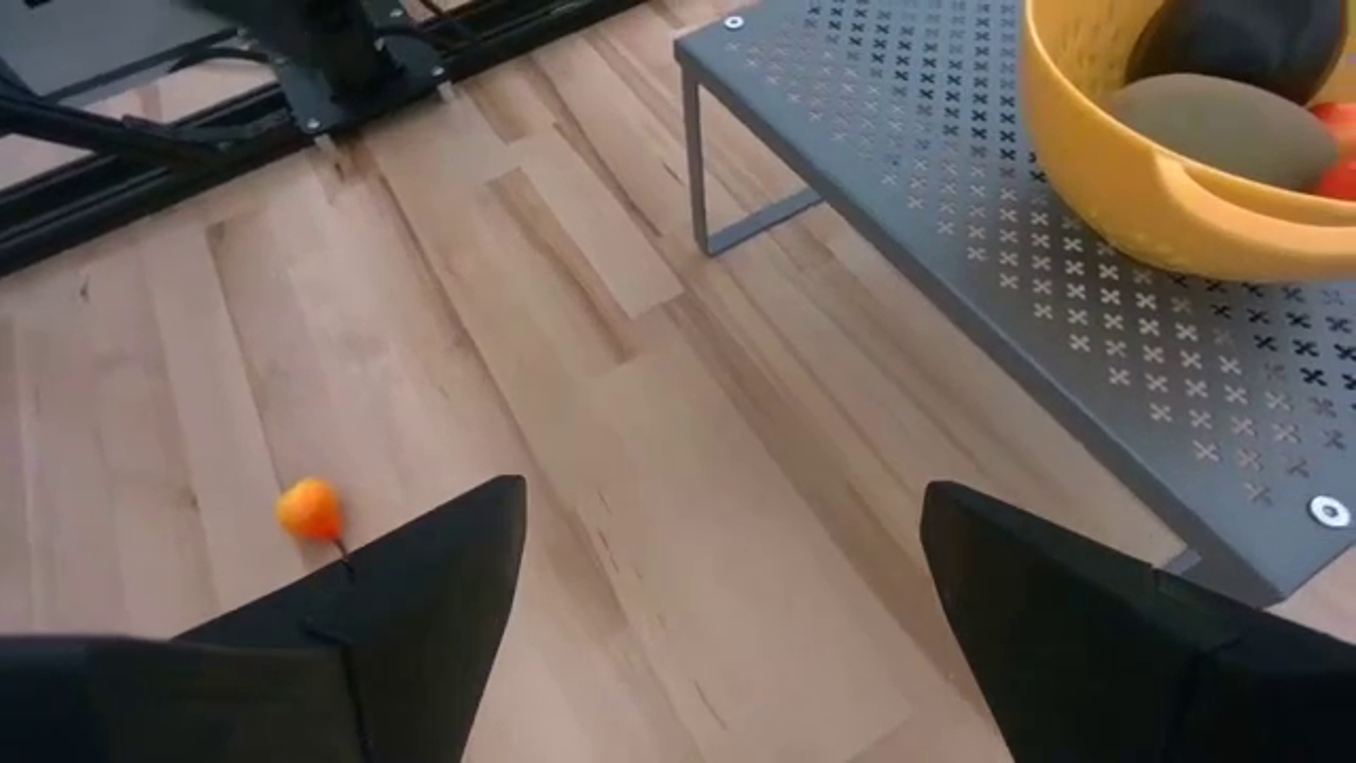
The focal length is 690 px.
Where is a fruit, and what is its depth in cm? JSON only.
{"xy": [308, 505], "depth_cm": 36.4}
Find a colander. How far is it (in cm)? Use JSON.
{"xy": [1198, 221], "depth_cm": 15.9}
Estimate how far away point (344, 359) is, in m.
0.447
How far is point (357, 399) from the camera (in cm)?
42.9
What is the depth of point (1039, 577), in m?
0.082
